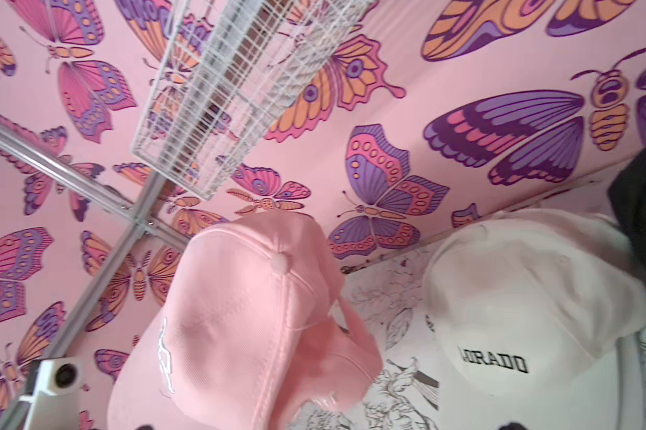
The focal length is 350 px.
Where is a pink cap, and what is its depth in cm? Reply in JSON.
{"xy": [242, 350], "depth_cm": 23.5}
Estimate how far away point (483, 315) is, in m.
0.304
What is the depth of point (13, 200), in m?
0.713
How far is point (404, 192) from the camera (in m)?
0.547
